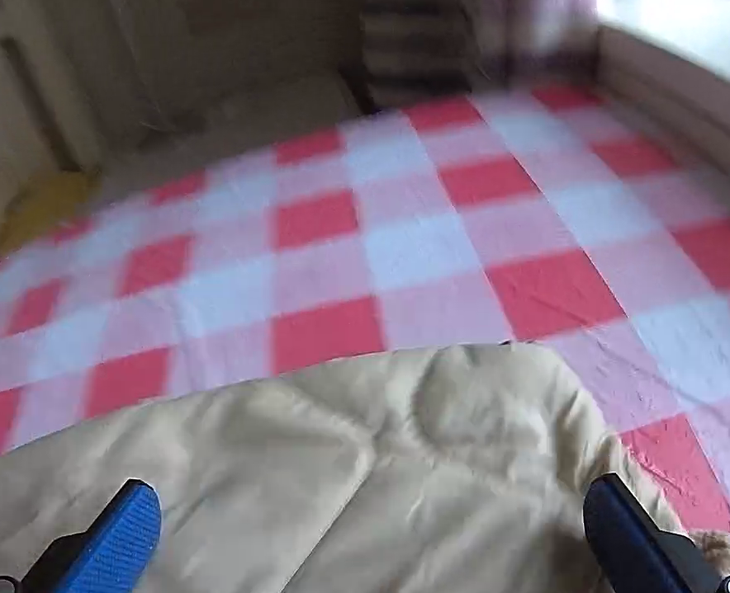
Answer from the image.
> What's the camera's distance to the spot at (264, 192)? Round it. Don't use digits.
Fourteen inches.
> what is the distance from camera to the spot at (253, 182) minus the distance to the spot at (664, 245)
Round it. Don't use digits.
Five inches.
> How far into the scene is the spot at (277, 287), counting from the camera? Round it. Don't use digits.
Eleven inches.
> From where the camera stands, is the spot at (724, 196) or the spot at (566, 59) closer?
The spot at (724, 196).
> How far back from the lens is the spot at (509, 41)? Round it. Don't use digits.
Sixteen inches.
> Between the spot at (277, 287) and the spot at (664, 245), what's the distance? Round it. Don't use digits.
Eight inches.
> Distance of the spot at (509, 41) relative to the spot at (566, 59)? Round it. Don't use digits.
Two inches.
